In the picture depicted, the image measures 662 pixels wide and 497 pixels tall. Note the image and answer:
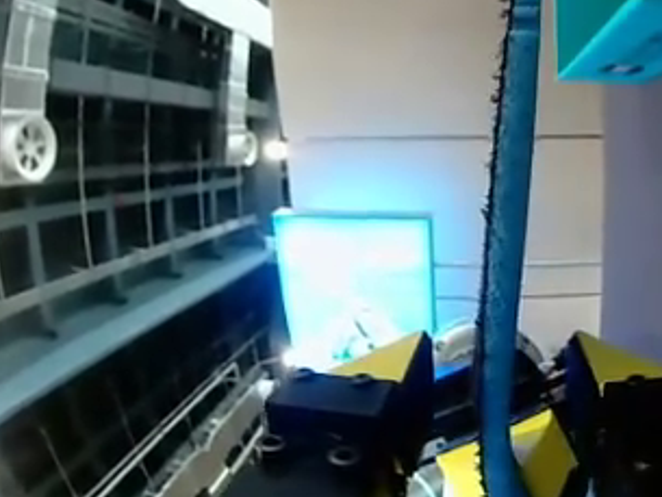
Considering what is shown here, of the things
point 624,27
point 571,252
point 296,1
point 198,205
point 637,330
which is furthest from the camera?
point 198,205

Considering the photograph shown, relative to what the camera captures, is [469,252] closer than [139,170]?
Yes

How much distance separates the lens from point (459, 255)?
2.03m

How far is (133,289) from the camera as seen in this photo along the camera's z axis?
614.7 centimetres

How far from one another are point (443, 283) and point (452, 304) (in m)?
0.11

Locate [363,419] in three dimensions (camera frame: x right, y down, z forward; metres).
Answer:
(0.004, 0.032, 0.081)

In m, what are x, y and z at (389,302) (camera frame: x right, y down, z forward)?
(0.228, 0.217, 1.828)

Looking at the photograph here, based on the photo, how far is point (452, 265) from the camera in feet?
6.60

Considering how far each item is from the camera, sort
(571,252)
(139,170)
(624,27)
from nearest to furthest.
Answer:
(624,27) < (571,252) < (139,170)

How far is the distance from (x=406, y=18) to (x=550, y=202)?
99.5cm

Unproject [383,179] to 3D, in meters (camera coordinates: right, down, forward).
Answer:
(0.233, -0.310, 2.030)

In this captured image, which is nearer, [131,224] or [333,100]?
[333,100]

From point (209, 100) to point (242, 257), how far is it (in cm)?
243.6

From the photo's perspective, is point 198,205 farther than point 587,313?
Yes

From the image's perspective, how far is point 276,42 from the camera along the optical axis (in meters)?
1.77

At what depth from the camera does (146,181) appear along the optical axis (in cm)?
600.8

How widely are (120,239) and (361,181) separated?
188.63 inches

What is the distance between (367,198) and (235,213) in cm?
591.8

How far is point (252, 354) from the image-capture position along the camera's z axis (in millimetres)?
8022

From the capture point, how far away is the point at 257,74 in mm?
6995

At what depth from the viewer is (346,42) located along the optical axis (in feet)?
5.57

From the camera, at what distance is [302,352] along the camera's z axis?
6.707ft

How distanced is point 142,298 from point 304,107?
504.4cm
